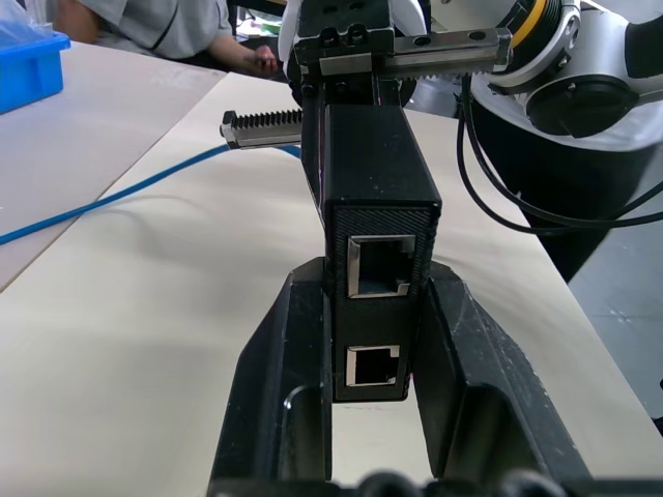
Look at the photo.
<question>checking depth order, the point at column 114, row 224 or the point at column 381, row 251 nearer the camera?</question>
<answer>the point at column 381, row 251</answer>
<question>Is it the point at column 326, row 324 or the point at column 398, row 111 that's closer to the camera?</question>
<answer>the point at column 326, row 324</answer>
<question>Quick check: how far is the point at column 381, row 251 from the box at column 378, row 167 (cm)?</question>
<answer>roughly 1.6 cm</answer>
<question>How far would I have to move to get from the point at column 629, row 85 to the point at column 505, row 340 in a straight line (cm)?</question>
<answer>roughly 26.0 cm</answer>
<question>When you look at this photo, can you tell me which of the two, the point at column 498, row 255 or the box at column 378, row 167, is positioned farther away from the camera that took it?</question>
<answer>the point at column 498, row 255</answer>
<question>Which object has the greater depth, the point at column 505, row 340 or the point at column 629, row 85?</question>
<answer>the point at column 629, row 85</answer>
